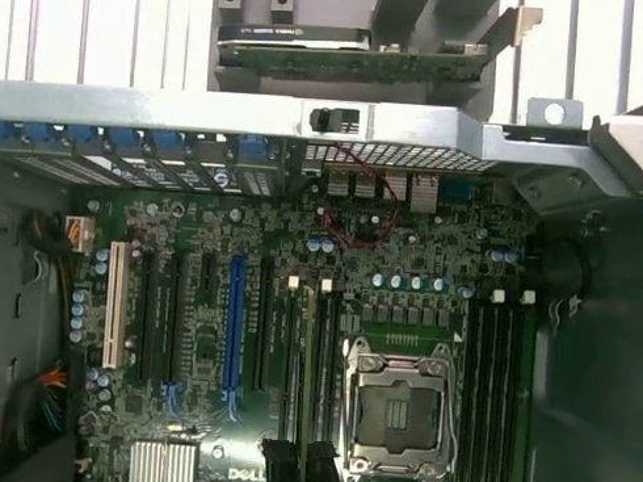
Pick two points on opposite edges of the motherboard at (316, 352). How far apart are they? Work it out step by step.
Physical span ≈ 31.4 cm
Edge pixels: (77, 360), (531, 345)
Span in the image = √((531 − 77)² + (360 − 345)²) = 454 px
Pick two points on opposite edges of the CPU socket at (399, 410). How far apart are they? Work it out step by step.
Physical span ≈ 8.2 cm
Edge pixels: (396, 475), (402, 356)
Span in the image = √((402 − 396)² + (475 − 356)²) = 119 px
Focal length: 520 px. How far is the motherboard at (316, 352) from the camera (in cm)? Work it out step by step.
Distance = focal length × physical span ÷ span in the image = 520 × 31.4 ÷ 454 = 36.0 cm
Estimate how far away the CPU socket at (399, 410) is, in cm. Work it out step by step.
Distance = focal length × physical span ÷ span in the image = 520 × 8.2 ÷ 119 = 35.8 cm
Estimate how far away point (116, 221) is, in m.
0.364
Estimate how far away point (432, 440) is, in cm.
35.3
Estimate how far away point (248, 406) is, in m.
0.359
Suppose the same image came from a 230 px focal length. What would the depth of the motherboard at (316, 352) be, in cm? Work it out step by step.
Distance = focal length × physical span ÷ span in the image = 230 × 31.4 ÷ 454 = 15.9 cm
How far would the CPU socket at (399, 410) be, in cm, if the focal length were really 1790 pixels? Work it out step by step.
Distance = focal length × physical span ÷ span in the image = 1790 × 8.2 ÷ 119 = 123.3 cm
